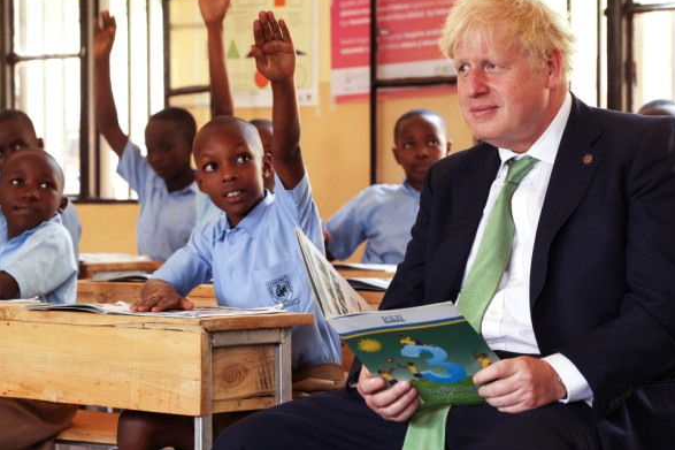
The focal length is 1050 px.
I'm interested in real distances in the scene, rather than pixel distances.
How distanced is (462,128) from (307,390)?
2876 millimetres

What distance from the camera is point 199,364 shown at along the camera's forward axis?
7.06 ft

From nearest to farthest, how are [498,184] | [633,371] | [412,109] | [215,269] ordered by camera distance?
1. [633,371]
2. [498,184]
3. [215,269]
4. [412,109]

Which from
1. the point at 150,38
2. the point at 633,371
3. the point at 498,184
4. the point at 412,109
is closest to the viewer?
the point at 633,371

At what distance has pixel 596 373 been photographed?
1.71 m

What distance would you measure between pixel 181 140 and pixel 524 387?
3.24m

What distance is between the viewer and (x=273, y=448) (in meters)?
1.90

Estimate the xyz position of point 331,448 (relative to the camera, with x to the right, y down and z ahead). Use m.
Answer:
(-0.01, 0.41, 1.92)

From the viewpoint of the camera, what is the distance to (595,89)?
489 cm

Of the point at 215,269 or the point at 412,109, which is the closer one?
the point at 215,269

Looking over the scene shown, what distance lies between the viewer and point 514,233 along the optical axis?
1.99 metres

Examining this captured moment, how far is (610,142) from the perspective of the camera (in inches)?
75.5

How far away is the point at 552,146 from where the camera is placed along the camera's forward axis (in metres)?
2.01

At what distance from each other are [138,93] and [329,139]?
157 cm

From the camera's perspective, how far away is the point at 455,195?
6.92ft

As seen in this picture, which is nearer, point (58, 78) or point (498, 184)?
point (498, 184)

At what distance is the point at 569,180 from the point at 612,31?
10.1ft

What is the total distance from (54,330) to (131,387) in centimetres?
28

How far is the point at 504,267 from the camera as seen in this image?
1949 millimetres

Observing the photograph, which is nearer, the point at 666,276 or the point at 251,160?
the point at 666,276

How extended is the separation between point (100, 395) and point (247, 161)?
79 centimetres

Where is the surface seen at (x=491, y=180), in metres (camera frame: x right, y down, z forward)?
(0.31, -0.09, 2.08)

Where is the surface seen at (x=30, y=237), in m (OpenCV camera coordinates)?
(-0.92, 0.04, 3.15)
